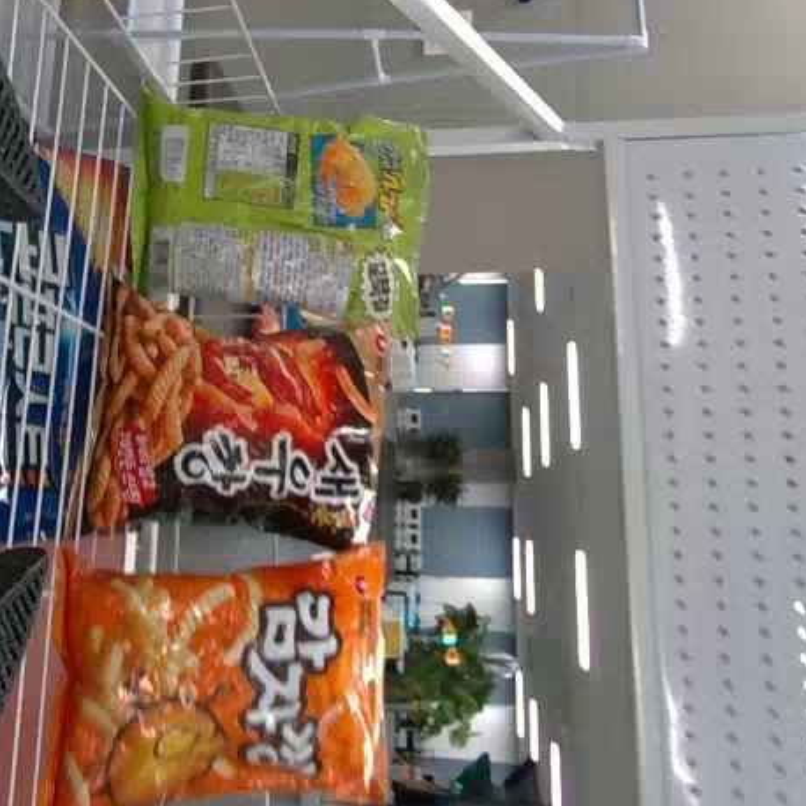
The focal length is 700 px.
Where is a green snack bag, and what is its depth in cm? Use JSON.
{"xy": [285, 210], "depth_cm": 49.0}
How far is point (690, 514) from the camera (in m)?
0.46
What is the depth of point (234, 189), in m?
0.48
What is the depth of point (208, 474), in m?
0.43
